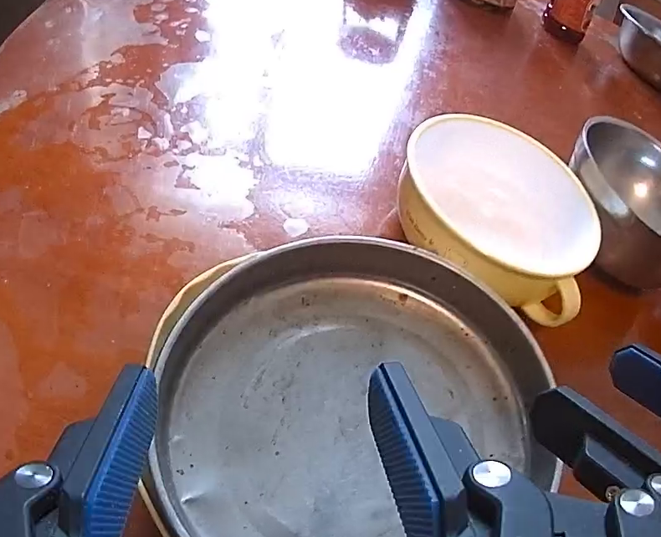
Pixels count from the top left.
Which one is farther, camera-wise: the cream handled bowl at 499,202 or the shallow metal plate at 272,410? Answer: The cream handled bowl
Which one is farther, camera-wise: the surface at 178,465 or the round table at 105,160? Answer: The round table at 105,160
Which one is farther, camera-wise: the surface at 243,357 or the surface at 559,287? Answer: The surface at 559,287
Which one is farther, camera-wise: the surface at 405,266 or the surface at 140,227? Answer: The surface at 140,227
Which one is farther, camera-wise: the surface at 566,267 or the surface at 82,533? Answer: The surface at 566,267
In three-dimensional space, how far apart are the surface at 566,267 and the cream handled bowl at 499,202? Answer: Around 8.3 cm
